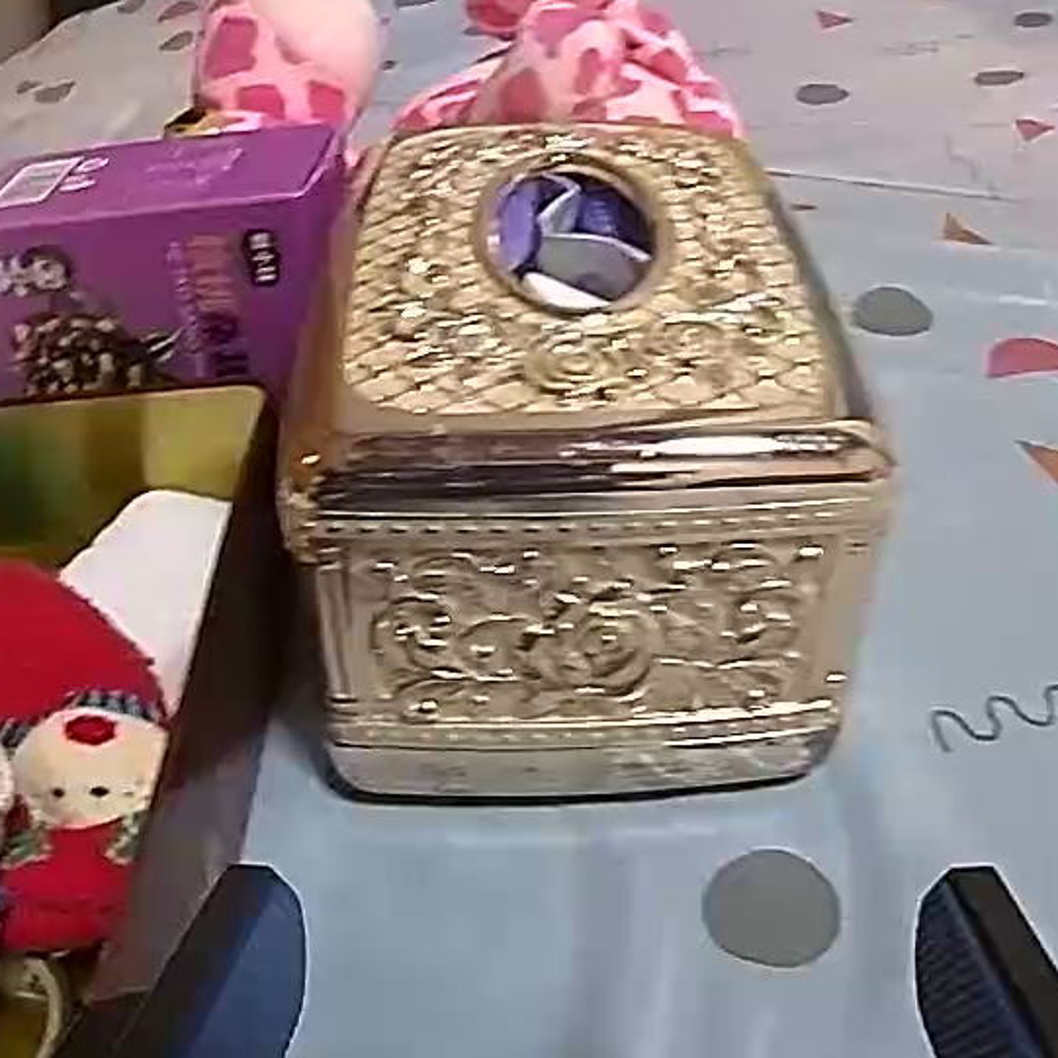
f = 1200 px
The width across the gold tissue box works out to 11 centimeters.
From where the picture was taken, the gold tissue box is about 22 centimeters away.
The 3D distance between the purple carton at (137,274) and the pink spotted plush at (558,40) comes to 14 centimeters.
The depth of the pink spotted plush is 33 centimeters.
